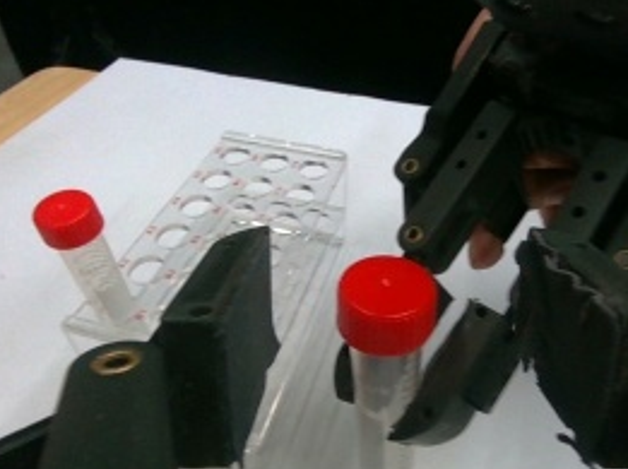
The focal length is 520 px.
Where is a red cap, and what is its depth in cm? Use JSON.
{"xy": [386, 285], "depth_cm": 10.9}
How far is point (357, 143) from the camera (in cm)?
44.0
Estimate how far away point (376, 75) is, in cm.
101.0
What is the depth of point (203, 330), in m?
0.07
